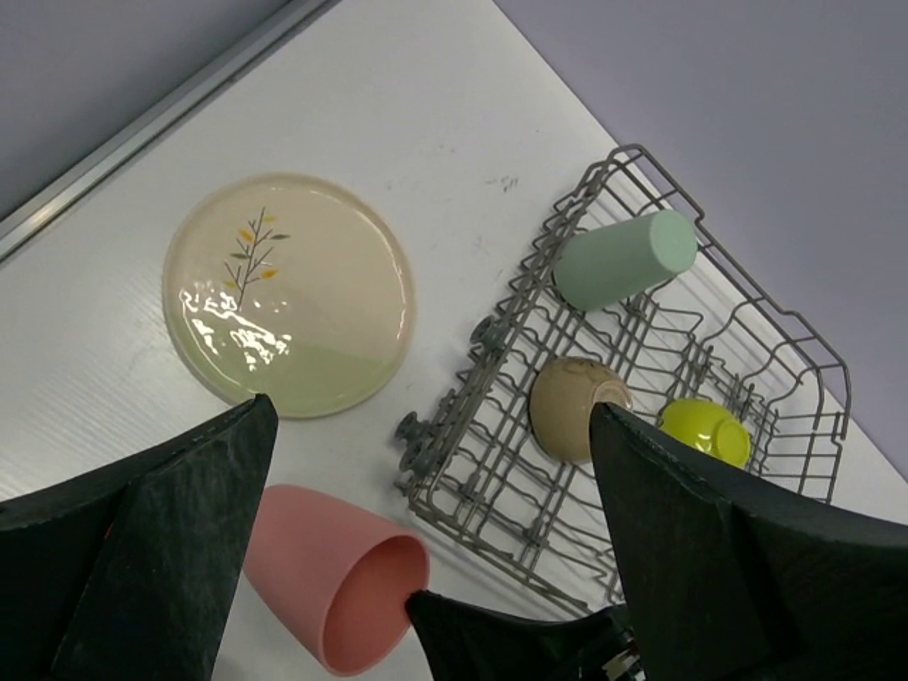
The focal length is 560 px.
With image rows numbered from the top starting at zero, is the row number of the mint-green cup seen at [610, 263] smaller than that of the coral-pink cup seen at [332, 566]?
yes

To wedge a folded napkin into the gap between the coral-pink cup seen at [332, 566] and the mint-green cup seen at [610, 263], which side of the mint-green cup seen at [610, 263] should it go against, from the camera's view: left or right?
left

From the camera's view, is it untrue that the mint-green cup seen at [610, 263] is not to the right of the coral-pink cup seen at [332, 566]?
yes

